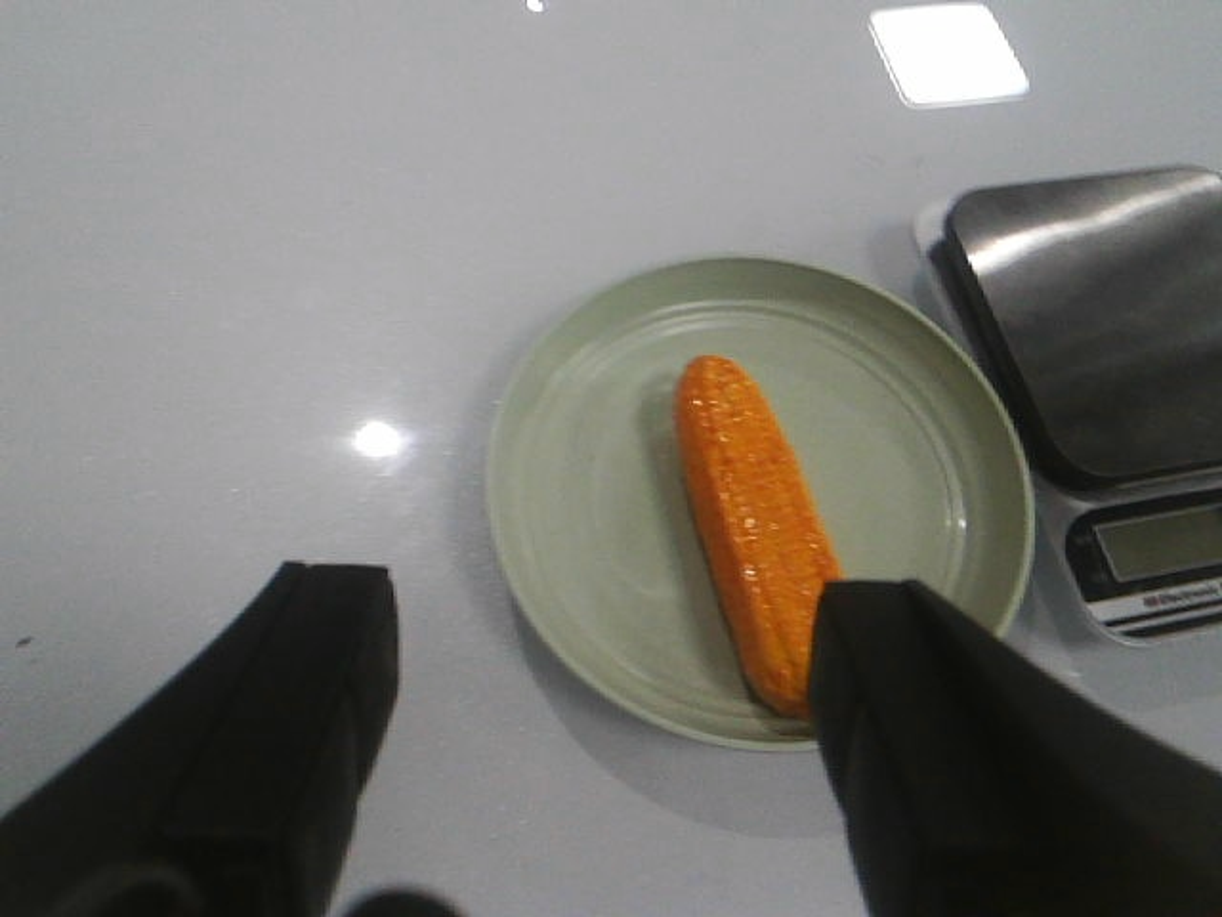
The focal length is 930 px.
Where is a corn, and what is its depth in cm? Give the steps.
Position in the image: (766, 543)
Endpoints: (706, 551), (817, 517)
Apparent size = sqrt((817 - 706)^2 + (551 - 517)^2) = 116 px
True size ≈ 4.0 cm
Distance = focal length * true size / apparent size = 930 * 4.0 / 116 = 32.1 cm
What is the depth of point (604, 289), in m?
0.375
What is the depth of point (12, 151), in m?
0.435
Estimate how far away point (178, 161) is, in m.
0.438
